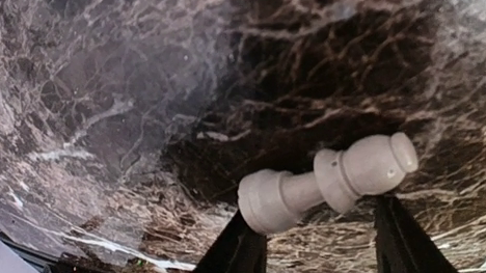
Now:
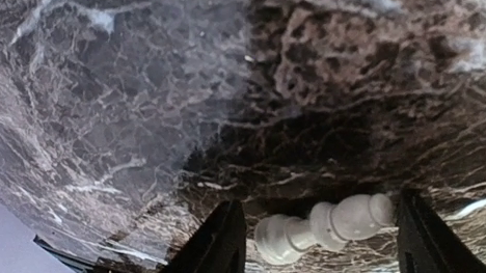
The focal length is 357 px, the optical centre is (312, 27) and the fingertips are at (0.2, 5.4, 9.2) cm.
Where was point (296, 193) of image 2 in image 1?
[325, 141]
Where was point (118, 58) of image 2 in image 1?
out of view
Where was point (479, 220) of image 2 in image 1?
out of view
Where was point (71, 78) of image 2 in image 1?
out of view
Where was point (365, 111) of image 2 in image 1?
[432, 10]
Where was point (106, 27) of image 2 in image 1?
out of view
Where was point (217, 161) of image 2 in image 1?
[229, 96]
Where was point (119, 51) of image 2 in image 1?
out of view
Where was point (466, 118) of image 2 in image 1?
out of view
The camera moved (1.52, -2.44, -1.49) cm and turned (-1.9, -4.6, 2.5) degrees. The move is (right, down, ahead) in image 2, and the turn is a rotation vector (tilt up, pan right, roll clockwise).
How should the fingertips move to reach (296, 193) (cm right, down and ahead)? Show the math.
Match in image 1: (325, 141)
Lens distortion: too large to triangulate
Depth ≈ 9.6 cm
Right of the camera ≈ -0.5 cm
Down from the camera ≈ 4.8 cm
Offset = (right, down, depth) - fingertips = (-0.5, 4.8, 9.6) - (0.2, 5.4, 9.2) = (-0.7, -0.6, 0.4) cm
Would closing now pinch that exact spot? maybe
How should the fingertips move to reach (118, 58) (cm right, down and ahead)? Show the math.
Match in image 1: out of view, so can't triangulate
Depth ≈ 7.8 cm
Right of the camera ≈ -4.8 cm
Down from the camera ≈ 0.8 cm
Offset = (right, down, depth) - fingertips = (-4.8, 0.8, 7.8) - (0.2, 5.4, 9.2) = (-5.0, -4.6, -1.4) cm
Would closing now pinch that exact spot? no
